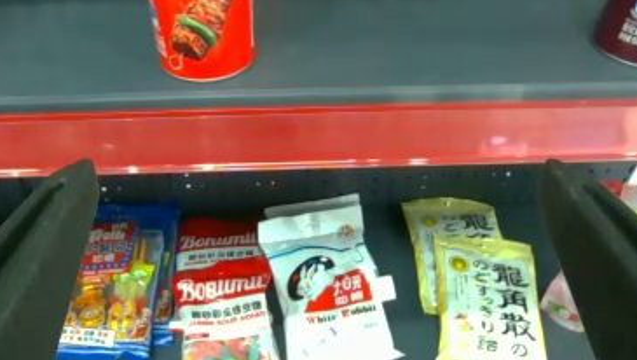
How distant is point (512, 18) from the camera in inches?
18.37

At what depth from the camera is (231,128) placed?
0.366 m

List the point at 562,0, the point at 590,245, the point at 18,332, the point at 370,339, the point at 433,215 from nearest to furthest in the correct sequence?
the point at 18,332 → the point at 590,245 → the point at 562,0 → the point at 370,339 → the point at 433,215

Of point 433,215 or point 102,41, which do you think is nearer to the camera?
point 102,41

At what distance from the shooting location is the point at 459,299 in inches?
29.58

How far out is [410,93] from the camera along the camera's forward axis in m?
0.381

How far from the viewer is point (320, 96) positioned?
37.4cm

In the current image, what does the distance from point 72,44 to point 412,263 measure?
55.4cm

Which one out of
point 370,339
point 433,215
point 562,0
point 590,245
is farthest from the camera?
point 433,215

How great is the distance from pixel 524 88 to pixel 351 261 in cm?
40.9

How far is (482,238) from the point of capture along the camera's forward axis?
0.828 m

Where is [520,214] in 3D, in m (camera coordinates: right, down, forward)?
(0.306, 0.054, 0.907)

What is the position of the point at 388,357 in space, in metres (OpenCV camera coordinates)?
(0.083, 0.216, 0.702)

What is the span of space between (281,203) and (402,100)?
0.499 meters

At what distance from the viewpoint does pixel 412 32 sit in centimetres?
44.3

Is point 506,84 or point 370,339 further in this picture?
point 370,339

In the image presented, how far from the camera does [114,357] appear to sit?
26.44 inches

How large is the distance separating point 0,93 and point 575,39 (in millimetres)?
407

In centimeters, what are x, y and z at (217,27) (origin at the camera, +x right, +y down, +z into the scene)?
(-6.3, -9.4, 35.7)

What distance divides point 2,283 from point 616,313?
104mm

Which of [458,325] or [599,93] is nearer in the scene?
[599,93]

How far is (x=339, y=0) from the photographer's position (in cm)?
47.5

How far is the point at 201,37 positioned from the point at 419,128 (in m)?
0.151
